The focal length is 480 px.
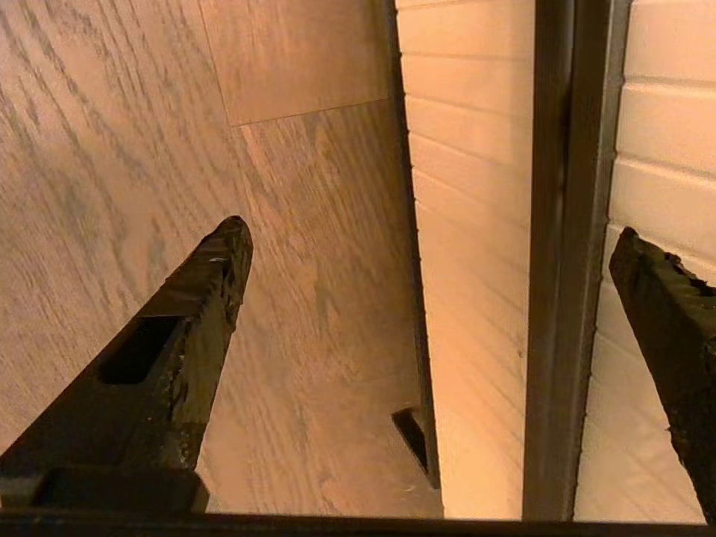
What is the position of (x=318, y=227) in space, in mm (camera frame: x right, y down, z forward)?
(-32, -33, 401)

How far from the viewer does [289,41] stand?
34.2 cm

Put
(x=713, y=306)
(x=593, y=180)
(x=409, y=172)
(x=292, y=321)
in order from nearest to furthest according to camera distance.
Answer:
(x=713, y=306), (x=593, y=180), (x=409, y=172), (x=292, y=321)

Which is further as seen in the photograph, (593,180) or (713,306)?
(593,180)

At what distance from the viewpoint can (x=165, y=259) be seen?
1.216ft

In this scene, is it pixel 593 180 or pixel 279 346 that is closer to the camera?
pixel 593 180

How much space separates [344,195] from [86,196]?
7.23 inches

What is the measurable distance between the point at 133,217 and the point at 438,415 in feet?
0.874

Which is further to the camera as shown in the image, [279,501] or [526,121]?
[279,501]

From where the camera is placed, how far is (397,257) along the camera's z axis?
1.436 ft

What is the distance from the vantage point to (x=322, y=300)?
431mm

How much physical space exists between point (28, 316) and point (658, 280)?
389 millimetres

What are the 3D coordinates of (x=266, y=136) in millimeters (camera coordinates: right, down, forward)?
(-66, -97, 361)

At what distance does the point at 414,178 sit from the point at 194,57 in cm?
17.2

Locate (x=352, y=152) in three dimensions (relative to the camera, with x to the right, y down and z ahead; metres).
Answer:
(-0.004, -0.092, 0.385)

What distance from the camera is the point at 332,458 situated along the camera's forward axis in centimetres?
50.9

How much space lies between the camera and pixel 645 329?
109mm

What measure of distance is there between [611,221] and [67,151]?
32.6 centimetres

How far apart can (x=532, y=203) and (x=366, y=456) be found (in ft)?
1.434

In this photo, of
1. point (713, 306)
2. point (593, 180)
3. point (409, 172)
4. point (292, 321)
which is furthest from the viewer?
point (292, 321)

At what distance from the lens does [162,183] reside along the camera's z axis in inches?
13.76

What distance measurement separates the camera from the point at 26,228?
13.04 inches

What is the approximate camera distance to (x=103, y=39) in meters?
0.306
